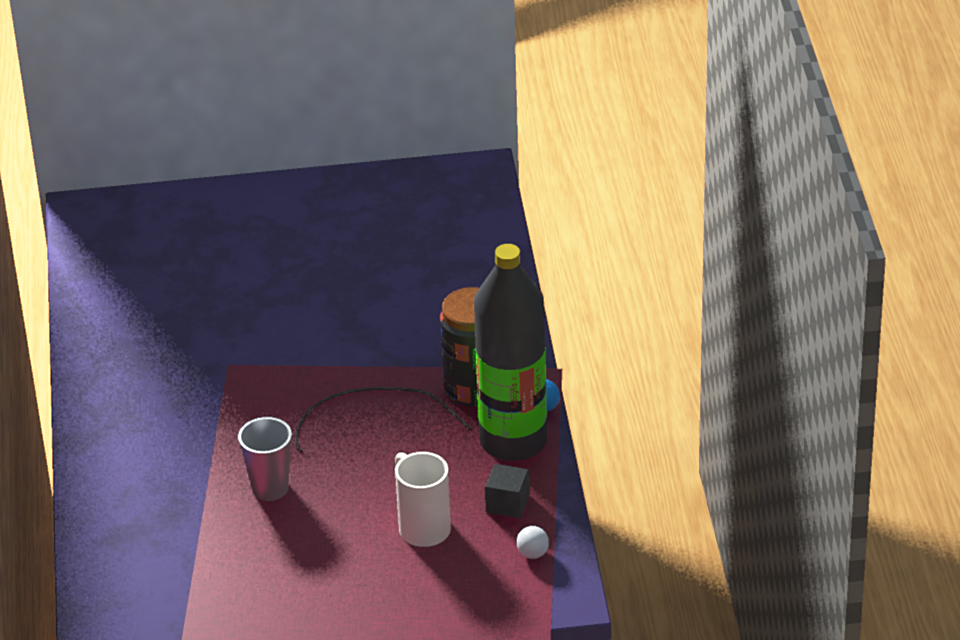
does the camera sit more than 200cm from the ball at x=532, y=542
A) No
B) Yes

B

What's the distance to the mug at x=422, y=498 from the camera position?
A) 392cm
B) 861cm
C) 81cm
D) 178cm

A

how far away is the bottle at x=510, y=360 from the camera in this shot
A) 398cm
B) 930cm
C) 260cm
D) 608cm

A

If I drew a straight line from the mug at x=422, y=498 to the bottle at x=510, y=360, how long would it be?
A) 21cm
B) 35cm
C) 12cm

A

